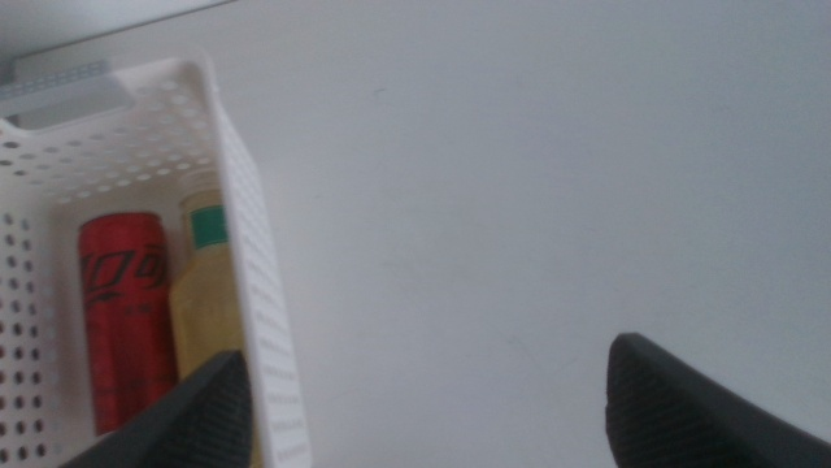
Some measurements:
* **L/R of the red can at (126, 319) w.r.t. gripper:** left
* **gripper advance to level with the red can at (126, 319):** 22.1 centimeters
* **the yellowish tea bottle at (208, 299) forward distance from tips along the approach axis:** 22.5 centimeters
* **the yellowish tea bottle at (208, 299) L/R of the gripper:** left
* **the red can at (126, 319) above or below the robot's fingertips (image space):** above
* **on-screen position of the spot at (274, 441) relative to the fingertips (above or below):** below
